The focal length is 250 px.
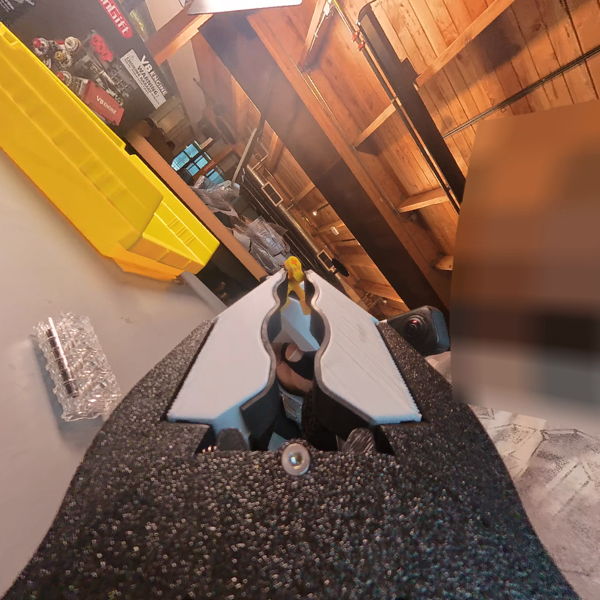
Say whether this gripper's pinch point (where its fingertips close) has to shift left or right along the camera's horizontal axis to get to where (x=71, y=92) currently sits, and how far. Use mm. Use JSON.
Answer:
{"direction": "left", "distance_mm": 346}

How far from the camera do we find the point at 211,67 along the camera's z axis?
4.306m

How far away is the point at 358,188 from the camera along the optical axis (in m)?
4.040

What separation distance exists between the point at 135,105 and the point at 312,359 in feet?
2.026

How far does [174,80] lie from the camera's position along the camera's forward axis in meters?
4.384

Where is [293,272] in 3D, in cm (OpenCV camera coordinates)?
(-0.4, -1.5, 13.7)

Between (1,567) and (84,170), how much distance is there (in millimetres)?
350

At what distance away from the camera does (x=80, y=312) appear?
198 millimetres

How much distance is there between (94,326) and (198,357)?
0.176 metres

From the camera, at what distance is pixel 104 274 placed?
0.274 meters

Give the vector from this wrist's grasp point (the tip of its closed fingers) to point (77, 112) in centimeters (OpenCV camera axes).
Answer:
(-25.4, -20.0, 13.5)

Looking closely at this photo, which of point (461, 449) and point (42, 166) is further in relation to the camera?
point (42, 166)

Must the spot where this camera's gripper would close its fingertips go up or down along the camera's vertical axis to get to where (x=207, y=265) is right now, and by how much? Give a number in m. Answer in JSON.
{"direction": "up", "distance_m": 0.081}

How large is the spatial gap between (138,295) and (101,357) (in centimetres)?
17.1

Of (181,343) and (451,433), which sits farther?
(181,343)

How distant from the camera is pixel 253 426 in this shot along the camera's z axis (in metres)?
0.071

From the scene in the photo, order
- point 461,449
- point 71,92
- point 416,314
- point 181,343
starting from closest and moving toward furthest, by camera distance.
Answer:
point 461,449 → point 181,343 → point 416,314 → point 71,92

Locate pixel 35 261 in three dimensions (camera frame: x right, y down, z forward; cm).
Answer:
(-21.1, -3.1, 20.1)

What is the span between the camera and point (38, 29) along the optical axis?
354 mm

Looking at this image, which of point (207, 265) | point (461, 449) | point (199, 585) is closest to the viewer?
point (199, 585)

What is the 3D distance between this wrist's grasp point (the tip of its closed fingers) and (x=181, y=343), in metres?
0.083

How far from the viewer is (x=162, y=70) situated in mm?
4047

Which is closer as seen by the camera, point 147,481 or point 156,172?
point 147,481

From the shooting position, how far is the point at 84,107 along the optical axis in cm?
40.6

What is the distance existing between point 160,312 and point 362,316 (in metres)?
0.292

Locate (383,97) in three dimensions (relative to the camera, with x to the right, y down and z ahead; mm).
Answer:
(1044, -2534, 3143)

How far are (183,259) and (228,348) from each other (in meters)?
0.367
